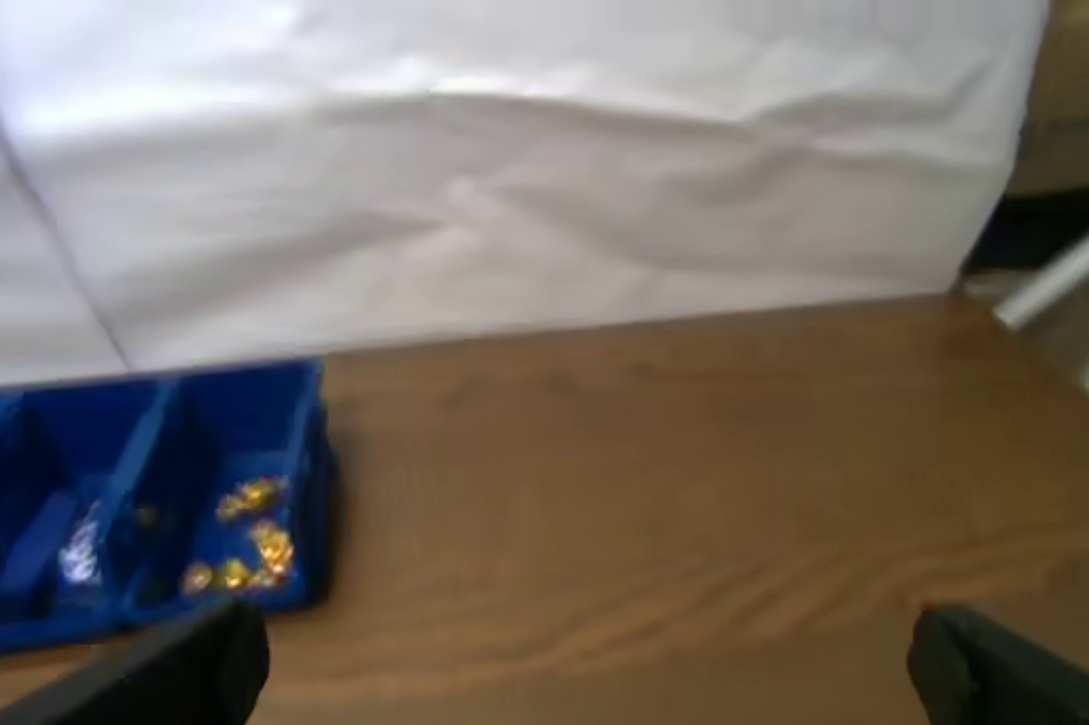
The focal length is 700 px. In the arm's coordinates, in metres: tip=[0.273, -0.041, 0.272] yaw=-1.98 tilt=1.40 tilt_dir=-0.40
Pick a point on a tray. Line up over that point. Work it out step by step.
Tray: pixel (308, 433)
Where the gripper would land: below the picture
Offset right in the picture ≈ -0.186 m
Offset up in the picture ≈ 0.257 m
Picture right, in the arm's axes = (cos(yaw), sin(yaw)) = (cos(-1.98), sin(-1.98)) = (-0.398, -0.917)
Picture up, in the arm's axes = (-sin(yaw), cos(yaw)) = (0.917, -0.398)
Move = offset right × picture right + offset up × picture up = -0.186 × (-0.398, -0.917) + 0.257 × (0.917, -0.398) = (0.310, 0.068) m
New position = tip + move = (0.273, -0.041) + (0.310, 0.068) = (0.583, 0.027) m
Distance to move = √(0.310² + 0.068²) = 0.317 m
Already lined up (within 0.02 m)? 0.317 ≥ 0.02, so no
